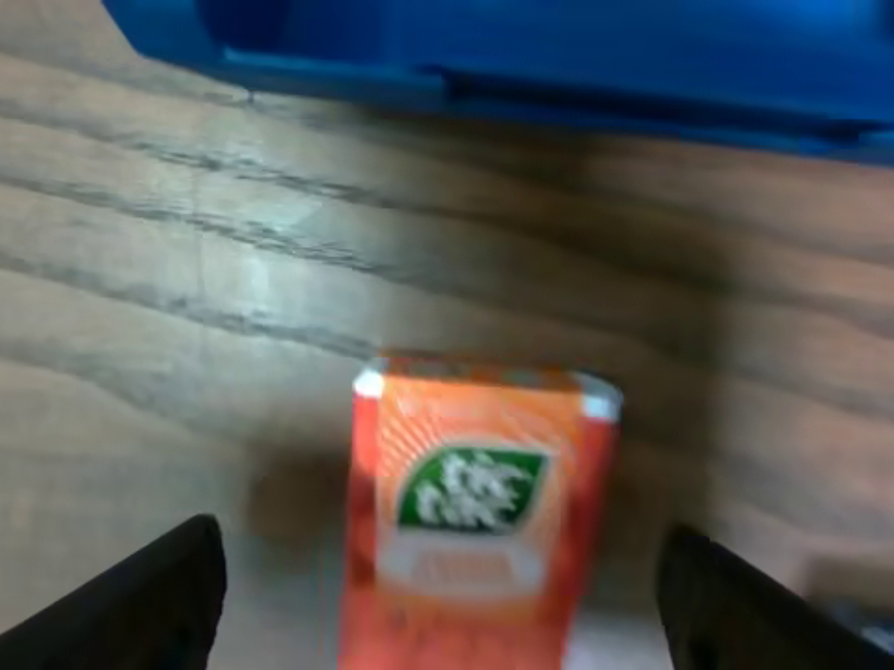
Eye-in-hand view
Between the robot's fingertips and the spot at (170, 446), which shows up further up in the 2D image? the spot at (170, 446)
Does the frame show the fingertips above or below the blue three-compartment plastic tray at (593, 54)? below
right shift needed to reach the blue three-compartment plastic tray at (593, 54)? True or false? true
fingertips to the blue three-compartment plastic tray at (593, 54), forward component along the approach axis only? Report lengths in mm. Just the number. 34
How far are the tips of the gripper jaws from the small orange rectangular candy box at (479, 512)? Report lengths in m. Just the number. 0.012
